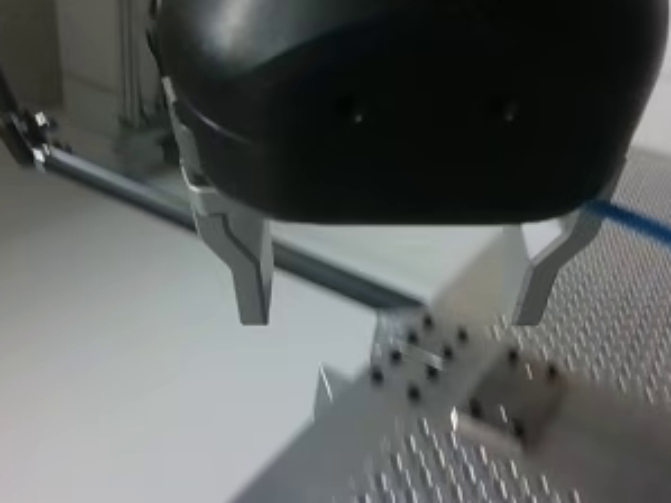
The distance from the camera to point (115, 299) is 171.4 centimeters.
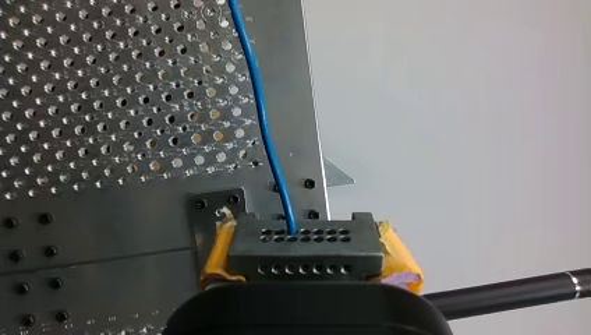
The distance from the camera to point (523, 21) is 42.4 centimeters.
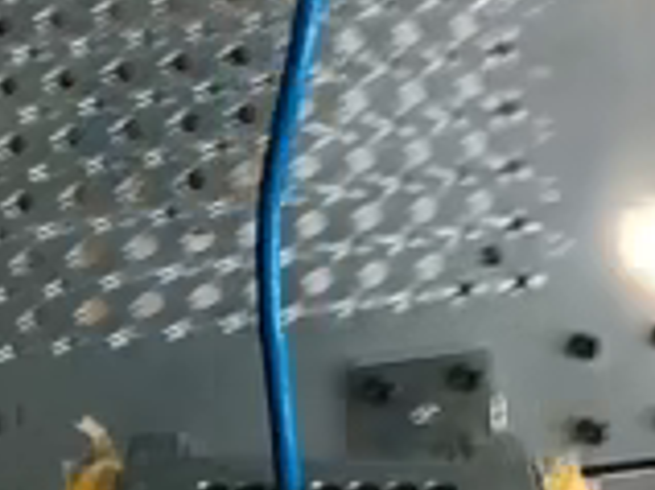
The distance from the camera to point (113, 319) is 42.9 centimeters.
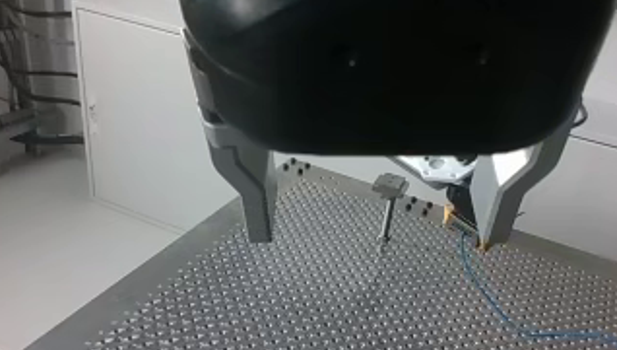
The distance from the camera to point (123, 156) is 201.2 centimeters.
